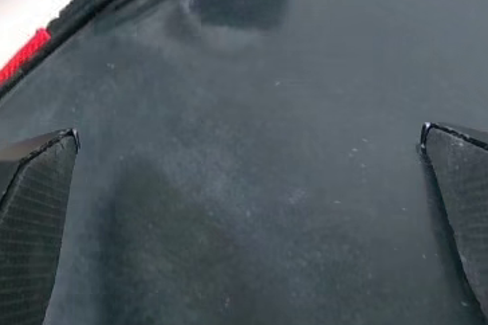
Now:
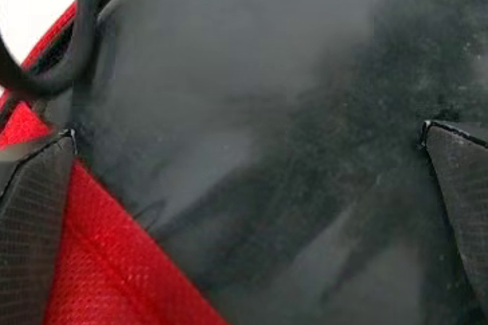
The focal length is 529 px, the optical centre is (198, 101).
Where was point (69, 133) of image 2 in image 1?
on the gripper
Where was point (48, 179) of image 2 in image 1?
on the gripper
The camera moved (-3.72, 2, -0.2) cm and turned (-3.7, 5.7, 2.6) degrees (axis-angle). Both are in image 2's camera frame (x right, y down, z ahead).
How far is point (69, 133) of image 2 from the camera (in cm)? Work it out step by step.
In image 1: it moves with the camera, so can't triangulate
Estimated depth ≈ 9.7 cm
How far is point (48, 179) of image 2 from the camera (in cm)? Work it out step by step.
In image 1: it moves with the camera, so can't triangulate
Estimated depth ≈ 8.8 cm
